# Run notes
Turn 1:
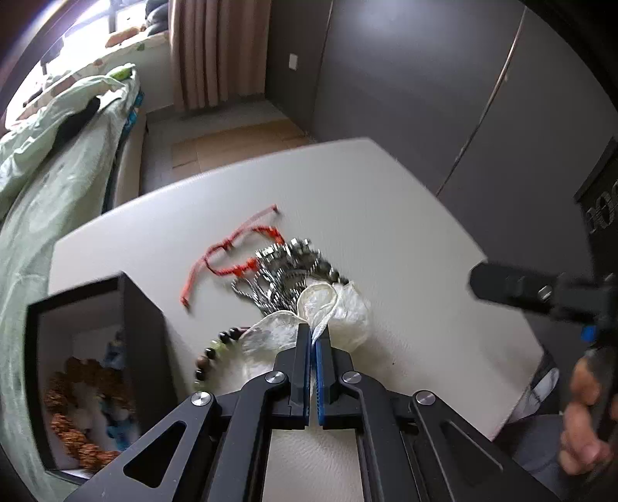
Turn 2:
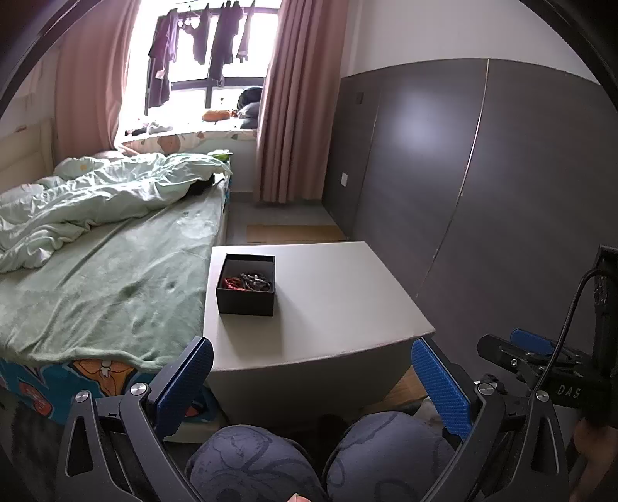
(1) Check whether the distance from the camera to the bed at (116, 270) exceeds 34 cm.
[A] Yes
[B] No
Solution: A
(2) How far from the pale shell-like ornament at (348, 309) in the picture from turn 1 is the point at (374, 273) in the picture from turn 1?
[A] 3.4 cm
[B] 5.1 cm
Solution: B
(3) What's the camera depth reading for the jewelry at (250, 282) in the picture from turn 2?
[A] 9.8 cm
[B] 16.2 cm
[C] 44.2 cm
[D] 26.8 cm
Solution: C
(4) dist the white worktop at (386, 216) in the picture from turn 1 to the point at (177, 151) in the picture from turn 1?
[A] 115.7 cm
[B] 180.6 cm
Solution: A
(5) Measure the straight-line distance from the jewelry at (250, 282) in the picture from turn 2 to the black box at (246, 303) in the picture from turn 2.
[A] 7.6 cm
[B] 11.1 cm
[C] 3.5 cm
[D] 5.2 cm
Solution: D
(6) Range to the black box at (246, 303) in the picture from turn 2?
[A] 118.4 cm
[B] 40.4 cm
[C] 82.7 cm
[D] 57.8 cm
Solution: B
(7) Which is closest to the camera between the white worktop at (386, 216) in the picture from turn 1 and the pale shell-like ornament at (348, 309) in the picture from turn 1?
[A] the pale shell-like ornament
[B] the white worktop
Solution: A
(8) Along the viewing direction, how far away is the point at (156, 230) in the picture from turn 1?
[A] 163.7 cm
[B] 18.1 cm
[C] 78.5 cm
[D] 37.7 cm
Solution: B
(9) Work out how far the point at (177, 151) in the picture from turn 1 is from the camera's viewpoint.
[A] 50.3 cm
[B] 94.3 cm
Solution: B
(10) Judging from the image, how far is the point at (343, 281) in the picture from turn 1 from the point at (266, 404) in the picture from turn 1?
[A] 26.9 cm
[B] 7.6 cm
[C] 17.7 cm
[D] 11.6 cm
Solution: D
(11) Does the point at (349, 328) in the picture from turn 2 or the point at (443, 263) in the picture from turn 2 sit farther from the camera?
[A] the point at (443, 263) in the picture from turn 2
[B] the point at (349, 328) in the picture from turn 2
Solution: A
